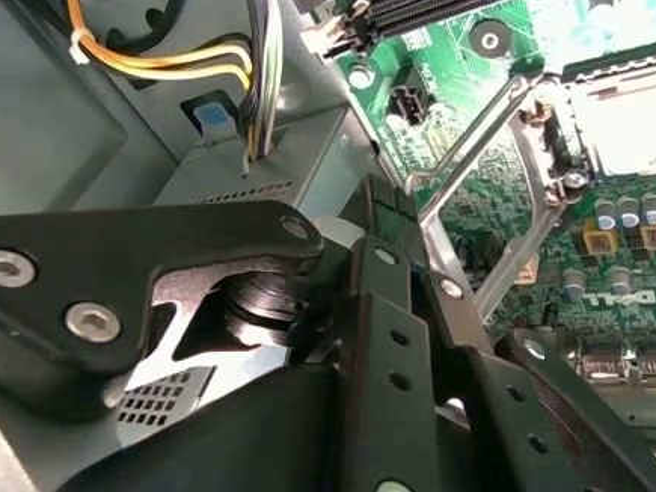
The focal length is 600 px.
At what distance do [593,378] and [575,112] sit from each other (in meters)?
0.139

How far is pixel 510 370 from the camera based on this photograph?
4.03 inches

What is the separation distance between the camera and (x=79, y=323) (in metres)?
0.074

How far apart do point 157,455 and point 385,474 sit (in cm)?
2.5

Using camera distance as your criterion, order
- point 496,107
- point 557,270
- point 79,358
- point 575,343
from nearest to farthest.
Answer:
point 79,358
point 496,107
point 557,270
point 575,343

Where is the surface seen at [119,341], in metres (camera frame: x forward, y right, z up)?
(0.074, -0.026, -0.012)

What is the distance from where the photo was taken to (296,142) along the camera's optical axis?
221 mm

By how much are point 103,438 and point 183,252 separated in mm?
32

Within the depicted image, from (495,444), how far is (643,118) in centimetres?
12.6

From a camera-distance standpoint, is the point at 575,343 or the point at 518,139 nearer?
the point at 518,139

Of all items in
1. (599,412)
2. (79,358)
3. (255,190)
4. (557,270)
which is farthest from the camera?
(557,270)

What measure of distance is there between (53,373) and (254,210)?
5.5 centimetres

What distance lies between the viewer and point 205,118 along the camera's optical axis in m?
0.251

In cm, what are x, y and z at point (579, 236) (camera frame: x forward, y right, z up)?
(22.0, 9.3, 0.4)

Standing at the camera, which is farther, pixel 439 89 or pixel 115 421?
pixel 439 89

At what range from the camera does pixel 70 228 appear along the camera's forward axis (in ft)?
0.287

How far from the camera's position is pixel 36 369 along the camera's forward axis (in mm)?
69

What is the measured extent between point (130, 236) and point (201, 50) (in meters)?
0.091

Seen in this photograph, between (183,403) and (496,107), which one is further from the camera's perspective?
(496,107)

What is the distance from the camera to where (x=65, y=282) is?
7.8 centimetres

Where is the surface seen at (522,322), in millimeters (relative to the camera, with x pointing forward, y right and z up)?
(265, 87, -34)

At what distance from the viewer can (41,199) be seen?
0.223 meters

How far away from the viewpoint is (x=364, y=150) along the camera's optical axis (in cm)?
22.7
